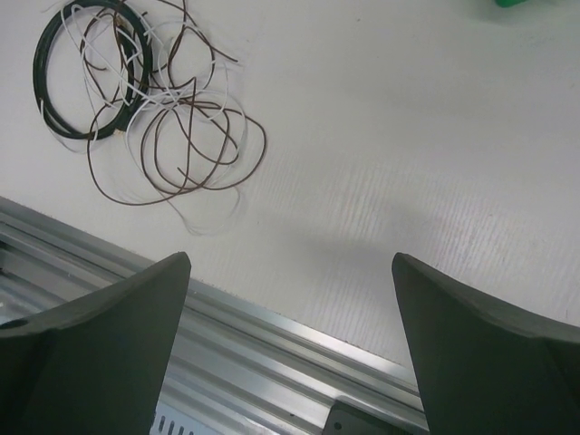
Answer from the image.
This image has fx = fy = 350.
Looking at the image, are the gripper's fingertips to the left or to the right of the aluminium rail located at [236, 335]?
right
In the photo, does the black coil located at [86, 77] need to be moved right or left to come in line with the stationary gripper?
right
To be placed on the aluminium rail located at [236, 335], does the black coil located at [86, 77] have to go down or up in the frame?
down
